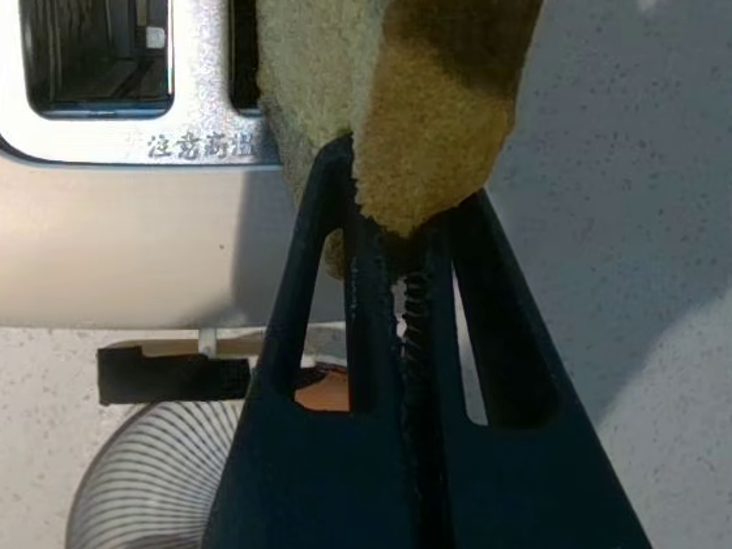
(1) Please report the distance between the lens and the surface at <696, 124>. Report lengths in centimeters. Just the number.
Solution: 37.0
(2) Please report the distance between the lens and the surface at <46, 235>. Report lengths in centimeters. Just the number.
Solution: 16.5
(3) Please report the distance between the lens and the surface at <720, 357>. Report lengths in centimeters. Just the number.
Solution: 41.3
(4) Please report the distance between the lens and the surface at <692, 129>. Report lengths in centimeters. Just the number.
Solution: 37.0
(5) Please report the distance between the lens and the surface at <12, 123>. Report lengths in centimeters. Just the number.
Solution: 15.8
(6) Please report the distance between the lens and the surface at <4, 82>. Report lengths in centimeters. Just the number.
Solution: 15.7
